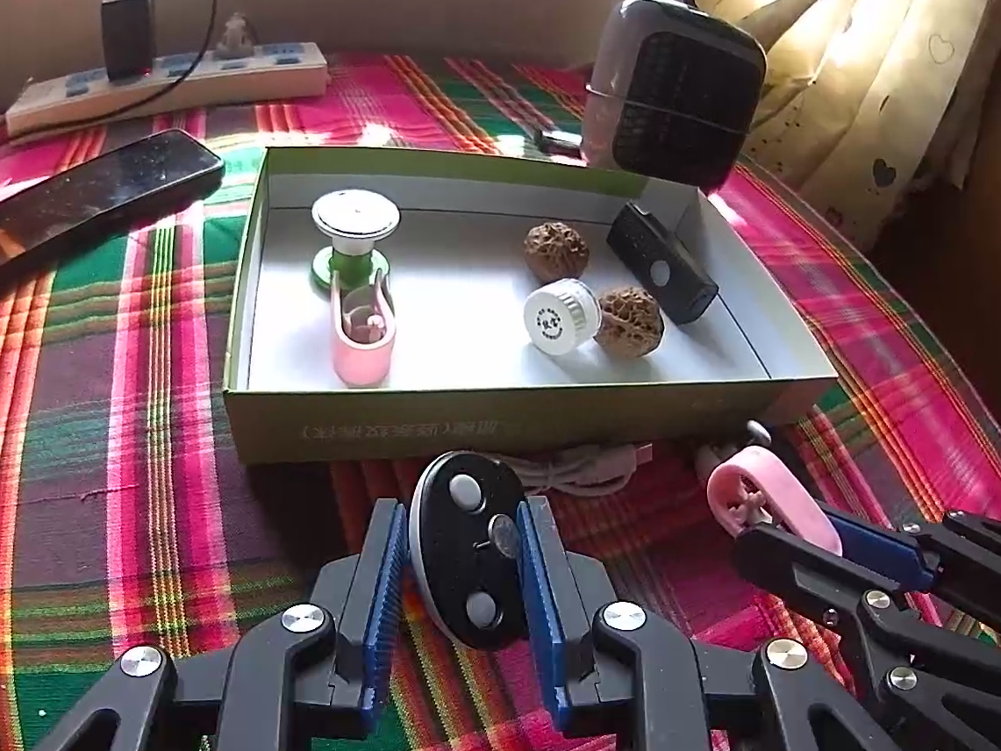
Of the statements the power strip is nearer or the white cap @ (561, 316) is nearer, regarding closeness to the lens, which one holds?
(A) the white cap is nearer (B) the power strip is nearer
-> A
If a hook dragged the phone horizontally until it lined up with the picture's centre, would it move left or right?
(A) right (B) left
-> A
If the power strip must end up exactly halfway across the photo, which way does it travel, right or left?
(A) right (B) left
-> A
In image terms, which way, right or left, should the gripper shift to go from the pink clip over to the white cap @ (561, 316)?
(A) right (B) left
-> A
If some code reports x(the pink clip) < x(the white cap @ (561, 316)) for this photo, which way across the image, left or right, does its x-axis run?
(A) left (B) right
-> B
